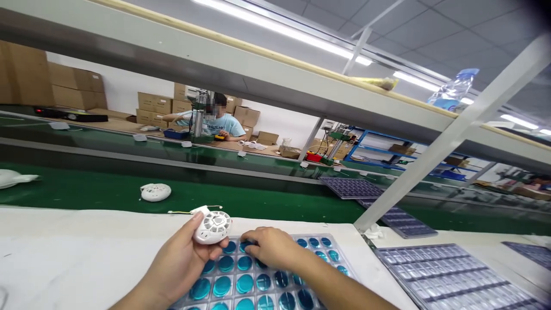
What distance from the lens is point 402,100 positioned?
26.7 centimetres

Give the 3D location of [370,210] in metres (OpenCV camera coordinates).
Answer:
(0.304, 0.233, 0.429)

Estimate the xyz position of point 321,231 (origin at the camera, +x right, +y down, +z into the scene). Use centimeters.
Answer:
(14.2, 30.8, 41.1)

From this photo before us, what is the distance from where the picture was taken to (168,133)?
0.957 metres

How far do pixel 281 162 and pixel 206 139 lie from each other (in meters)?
0.620

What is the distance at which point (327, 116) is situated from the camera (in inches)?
35.41

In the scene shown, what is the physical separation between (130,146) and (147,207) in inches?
27.00

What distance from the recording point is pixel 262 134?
2943 mm

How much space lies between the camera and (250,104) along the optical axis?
2.798 metres

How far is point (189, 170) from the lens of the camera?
1055 mm

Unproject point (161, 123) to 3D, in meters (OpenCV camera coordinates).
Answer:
(-2.086, -0.768, 2.496)

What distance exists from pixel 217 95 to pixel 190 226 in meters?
1.033

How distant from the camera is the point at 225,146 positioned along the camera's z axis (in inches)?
40.48

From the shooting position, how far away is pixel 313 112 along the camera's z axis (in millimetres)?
863

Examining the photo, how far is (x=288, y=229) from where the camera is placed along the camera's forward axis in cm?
38.6

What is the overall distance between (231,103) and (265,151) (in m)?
1.585
